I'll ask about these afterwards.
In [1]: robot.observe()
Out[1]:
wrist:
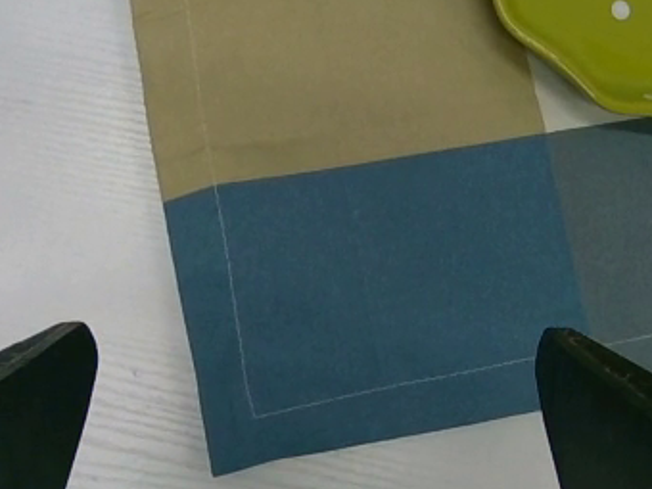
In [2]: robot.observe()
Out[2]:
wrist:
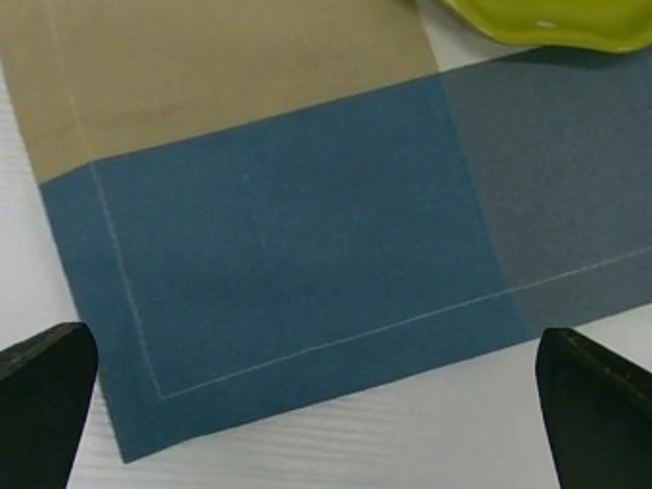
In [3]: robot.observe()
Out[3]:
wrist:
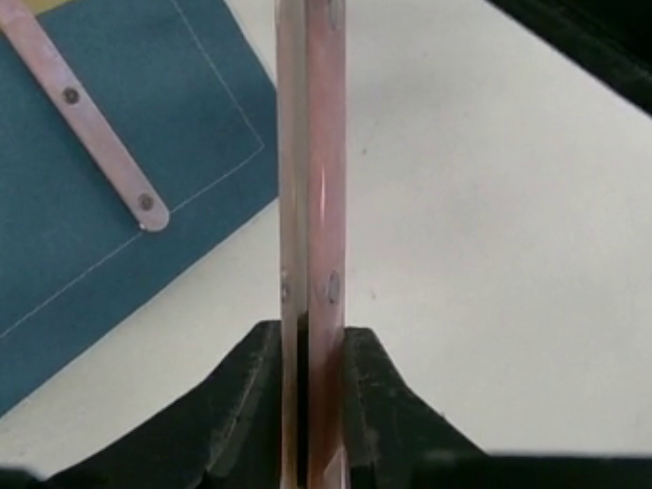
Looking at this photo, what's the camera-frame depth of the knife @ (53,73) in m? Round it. 0.27
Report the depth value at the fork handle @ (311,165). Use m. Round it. 0.12
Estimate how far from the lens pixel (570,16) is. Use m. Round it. 0.08
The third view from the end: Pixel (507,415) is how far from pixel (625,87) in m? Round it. 0.14
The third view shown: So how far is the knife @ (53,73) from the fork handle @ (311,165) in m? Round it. 0.18
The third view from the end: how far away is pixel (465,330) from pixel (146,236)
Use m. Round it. 0.13
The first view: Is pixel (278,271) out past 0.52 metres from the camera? No.
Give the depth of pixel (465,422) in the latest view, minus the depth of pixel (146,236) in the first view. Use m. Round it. 0.09
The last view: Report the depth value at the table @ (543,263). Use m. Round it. 0.43
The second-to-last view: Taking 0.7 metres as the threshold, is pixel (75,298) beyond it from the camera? No.
